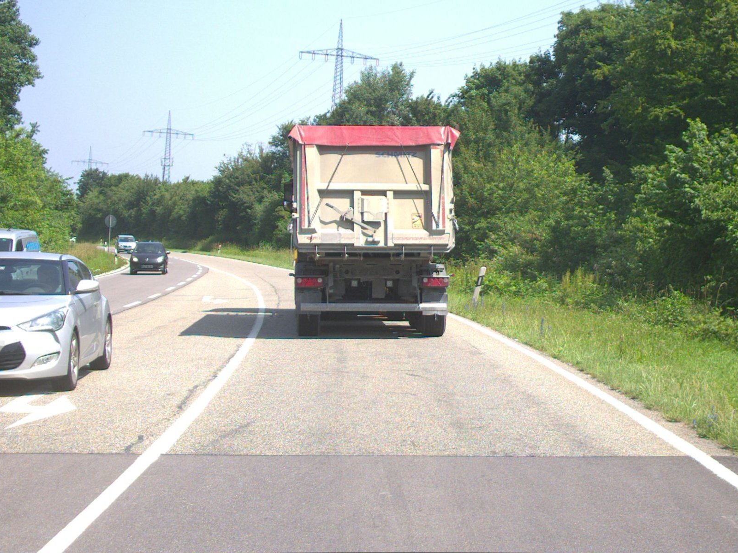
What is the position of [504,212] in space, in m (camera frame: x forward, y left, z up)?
(63.72, -5.48, 2.57)

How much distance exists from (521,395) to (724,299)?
590 inches

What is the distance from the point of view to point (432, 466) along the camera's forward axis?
10916mm

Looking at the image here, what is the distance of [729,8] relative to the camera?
4617 centimetres

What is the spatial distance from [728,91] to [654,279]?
10.6 m

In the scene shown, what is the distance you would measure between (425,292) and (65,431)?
12618mm

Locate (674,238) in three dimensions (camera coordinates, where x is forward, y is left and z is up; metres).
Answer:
(37.03, -7.18, 0.89)

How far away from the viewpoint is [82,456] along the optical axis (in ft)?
36.8

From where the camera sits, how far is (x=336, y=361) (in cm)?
2014

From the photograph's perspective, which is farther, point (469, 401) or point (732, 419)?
point (469, 401)

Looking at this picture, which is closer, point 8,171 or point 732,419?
point 732,419

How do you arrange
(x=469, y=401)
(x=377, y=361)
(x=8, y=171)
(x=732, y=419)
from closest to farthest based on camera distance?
(x=732, y=419) → (x=469, y=401) → (x=377, y=361) → (x=8, y=171)

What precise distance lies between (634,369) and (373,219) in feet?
22.9

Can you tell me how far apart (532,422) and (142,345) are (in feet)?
33.4

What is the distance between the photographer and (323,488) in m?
9.91

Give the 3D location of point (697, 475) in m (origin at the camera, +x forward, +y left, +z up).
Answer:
(10.60, -2.21, -1.33)

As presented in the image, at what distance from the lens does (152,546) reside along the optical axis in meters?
8.09

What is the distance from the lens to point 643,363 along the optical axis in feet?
61.4

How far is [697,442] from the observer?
1234cm

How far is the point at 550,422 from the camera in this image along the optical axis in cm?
1357

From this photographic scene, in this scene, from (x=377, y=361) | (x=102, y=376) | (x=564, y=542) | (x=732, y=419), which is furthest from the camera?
(x=377, y=361)

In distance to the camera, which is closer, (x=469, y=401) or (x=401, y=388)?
(x=469, y=401)

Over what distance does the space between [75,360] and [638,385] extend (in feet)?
19.0
